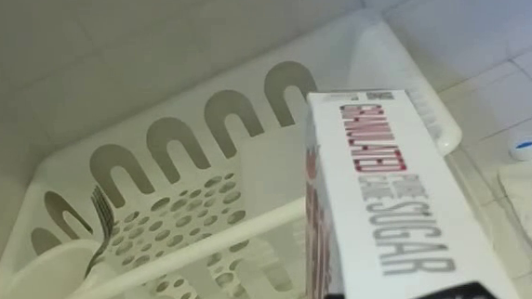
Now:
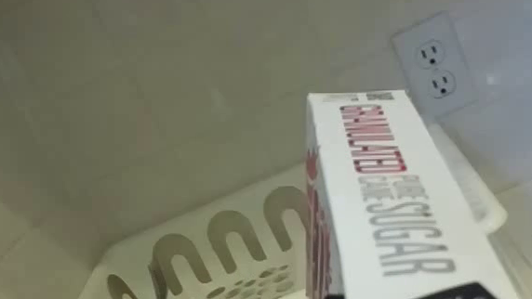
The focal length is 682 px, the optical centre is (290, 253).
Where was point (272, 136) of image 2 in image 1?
[210, 35]
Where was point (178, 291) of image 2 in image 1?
[120, 203]
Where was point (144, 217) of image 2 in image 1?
[77, 126]
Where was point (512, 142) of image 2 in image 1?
[460, 35]
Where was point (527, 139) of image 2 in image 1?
[475, 32]
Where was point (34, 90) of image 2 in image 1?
out of view
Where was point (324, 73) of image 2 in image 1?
out of view
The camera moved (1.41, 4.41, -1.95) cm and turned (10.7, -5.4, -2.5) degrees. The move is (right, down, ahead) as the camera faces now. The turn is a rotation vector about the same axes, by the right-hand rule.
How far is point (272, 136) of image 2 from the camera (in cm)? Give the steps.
In image 1: (210, 35)
Lens distortion: small
Corrected for the turn = (210, 35) rotated by (-10.7, 5.4, 2.5) degrees = (283, 168)
Disparity in y = 168 - 136 = 32 px
Pixels from centre = 168 - 253 = -85 px
Depth = (focal length * move down - pixels from centre * move ahead) / disparity = (682 * 4.41 - (-85) * (-1.95)) / 32 = (3007.62 - 165.75) / 32 = 2841.87 / 32 = 88.8 cm
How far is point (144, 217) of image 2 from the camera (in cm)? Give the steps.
In image 1: (77, 126)
Lens distortion: small
Corrected for the turn = (77, 126) rotated by (-10.7, 5.4, 2.5) degrees = (152, 249)
Disparity in y = 249 - 217 = 32 px
Pixels from centre = 249 - 253 = -4 px
Depth = (focal length * move down - pixels from centre * move ahead) / disparity = (682 * 4.41 - (-4) * (-1.95)) / 32 = (3007.62 - 7.8) / 32 = 2999.82 / 32 = 93.7 cm
